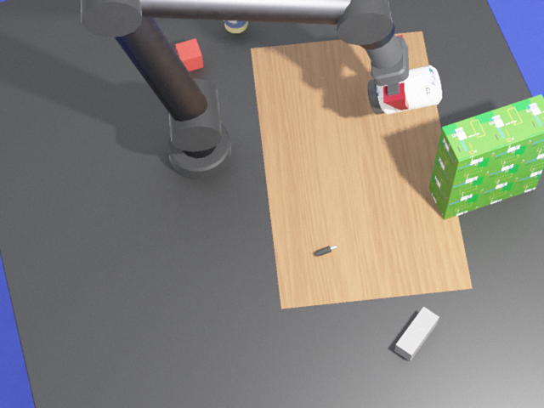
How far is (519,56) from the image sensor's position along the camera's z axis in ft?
9.904

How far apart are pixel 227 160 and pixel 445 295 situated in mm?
432

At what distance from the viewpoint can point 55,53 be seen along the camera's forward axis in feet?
7.076

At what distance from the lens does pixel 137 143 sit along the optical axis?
2073 mm

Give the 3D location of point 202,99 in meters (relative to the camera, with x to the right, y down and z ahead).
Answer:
(-0.110, -0.166, 1.897)

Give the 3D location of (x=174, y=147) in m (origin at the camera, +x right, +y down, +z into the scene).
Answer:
(-0.164, -0.095, 2.027)

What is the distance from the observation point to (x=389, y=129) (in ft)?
6.805

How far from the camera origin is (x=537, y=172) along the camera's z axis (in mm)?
1957

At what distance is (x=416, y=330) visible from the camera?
1.880 meters

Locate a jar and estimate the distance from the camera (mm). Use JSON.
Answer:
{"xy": [416, 91], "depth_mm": 1911}

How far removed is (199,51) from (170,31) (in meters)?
0.097

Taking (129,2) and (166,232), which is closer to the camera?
(129,2)

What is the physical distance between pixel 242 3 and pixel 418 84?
372 millimetres

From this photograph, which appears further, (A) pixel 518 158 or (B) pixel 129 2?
(A) pixel 518 158

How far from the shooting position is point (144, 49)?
1715 mm

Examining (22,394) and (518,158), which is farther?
(22,394)

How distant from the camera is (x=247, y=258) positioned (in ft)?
6.471

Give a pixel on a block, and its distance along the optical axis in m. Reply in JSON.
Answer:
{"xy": [189, 54], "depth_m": 2.106}

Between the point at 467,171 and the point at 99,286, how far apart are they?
620 mm
